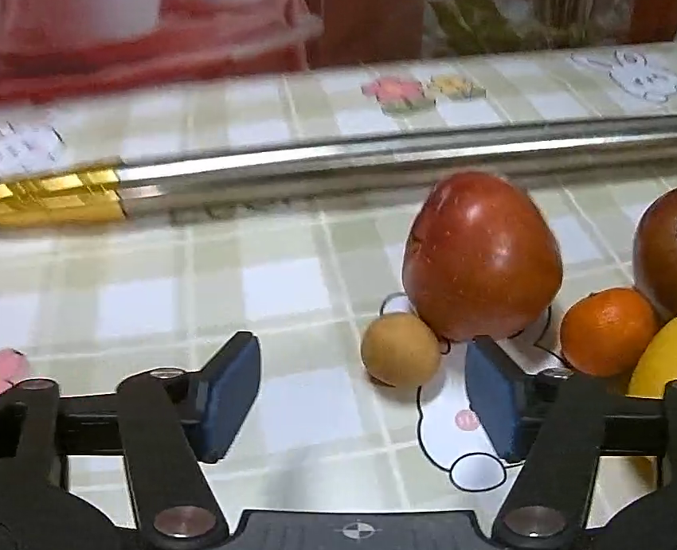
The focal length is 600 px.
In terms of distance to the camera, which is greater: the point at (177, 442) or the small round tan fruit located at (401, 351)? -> the small round tan fruit located at (401, 351)
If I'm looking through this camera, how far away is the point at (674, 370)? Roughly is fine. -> roughly 16 cm
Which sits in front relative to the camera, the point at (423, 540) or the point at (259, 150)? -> the point at (423, 540)
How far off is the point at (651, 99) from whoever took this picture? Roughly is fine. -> roughly 36 cm
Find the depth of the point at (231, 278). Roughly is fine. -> roughly 25 cm
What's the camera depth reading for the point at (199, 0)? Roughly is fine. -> roughly 50 cm
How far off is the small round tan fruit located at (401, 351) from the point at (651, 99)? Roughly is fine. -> roughly 30 cm
